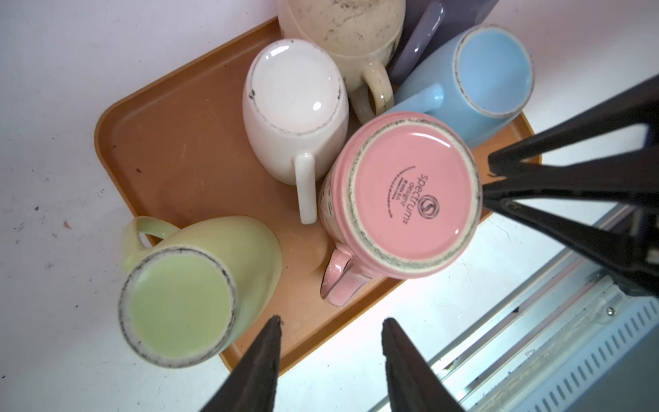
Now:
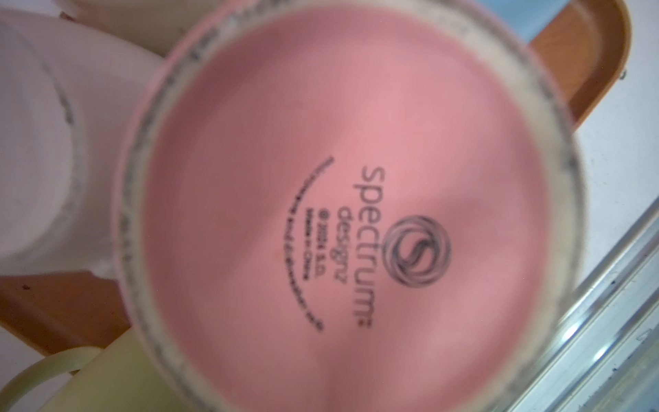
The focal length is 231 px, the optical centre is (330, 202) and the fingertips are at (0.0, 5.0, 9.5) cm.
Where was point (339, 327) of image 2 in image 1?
[397, 219]
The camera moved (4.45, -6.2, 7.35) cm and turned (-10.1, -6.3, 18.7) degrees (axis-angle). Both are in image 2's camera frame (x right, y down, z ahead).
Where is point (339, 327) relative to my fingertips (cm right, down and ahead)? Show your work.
Same point in image 1: (397, 219)
Lens distortion: small
Without the rotation = (397, 219) rotated by (10.1, 6.3, -18.7) degrees = (421, 151)
Shift in y = 151 - 327 = -176 px
Pixels from centre = 151 - 202 = -51 px
Depth = (focal length · move down - pixels from centre · move ahead) / shift = (231 · (-6.2) - (-51) · 7.35) / (-176) = (-1432.2 - (-374.85)) / (-176) = -1057.35 / (-176) = 6.0 cm
Right of the camera ≈ 0.2 cm
Down from the camera ≈ 3.1 cm
Offset = (right, down, depth) - fingertips = (0.2, 3.1, 6.0) - (0.0, 5.0, 9.5) = (0.2, -1.9, -3.5) cm
Between the fingers? no
